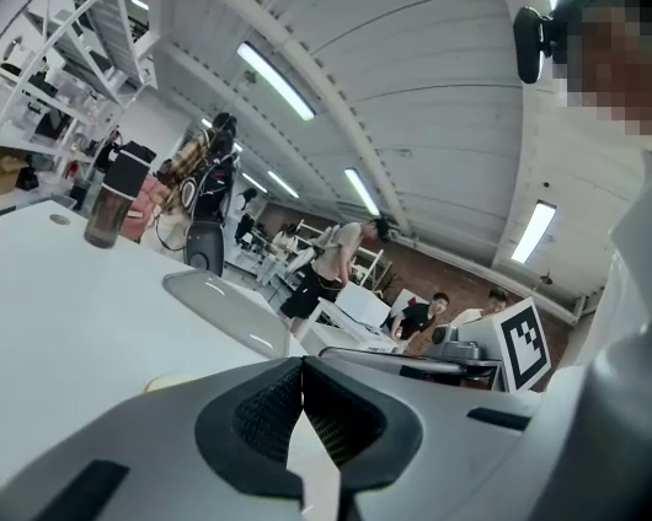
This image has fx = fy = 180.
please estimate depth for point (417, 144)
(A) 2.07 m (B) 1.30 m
(A) 2.07 m
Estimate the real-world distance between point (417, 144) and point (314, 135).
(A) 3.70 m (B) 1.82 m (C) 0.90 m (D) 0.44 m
(B) 1.82 m
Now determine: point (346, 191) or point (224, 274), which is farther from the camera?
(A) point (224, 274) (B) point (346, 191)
(B) point (346, 191)
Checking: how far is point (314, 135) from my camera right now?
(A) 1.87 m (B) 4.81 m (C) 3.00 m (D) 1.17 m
(C) 3.00 m
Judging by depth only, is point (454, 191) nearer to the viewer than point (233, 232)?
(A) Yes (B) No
(A) Yes
